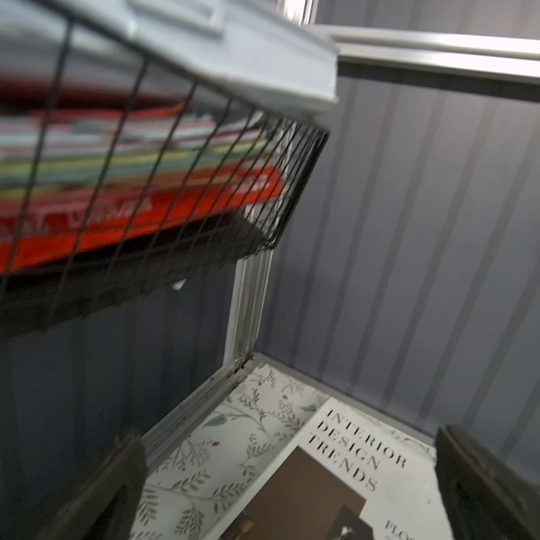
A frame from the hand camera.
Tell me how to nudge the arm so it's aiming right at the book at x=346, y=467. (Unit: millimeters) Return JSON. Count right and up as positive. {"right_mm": 63, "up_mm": -225}
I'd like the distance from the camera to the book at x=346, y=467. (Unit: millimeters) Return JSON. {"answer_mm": 314}
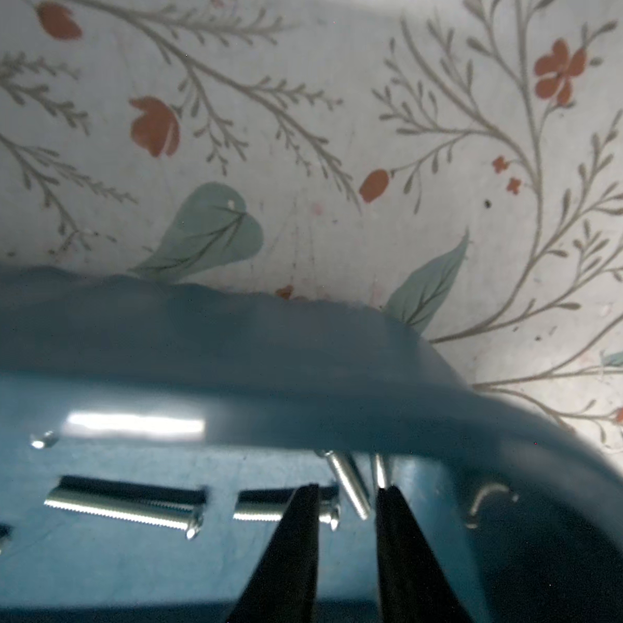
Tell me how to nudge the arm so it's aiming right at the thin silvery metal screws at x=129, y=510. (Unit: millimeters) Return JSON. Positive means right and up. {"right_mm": -70, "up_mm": -14}
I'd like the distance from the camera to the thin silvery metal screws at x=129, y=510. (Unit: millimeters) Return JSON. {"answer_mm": 108}
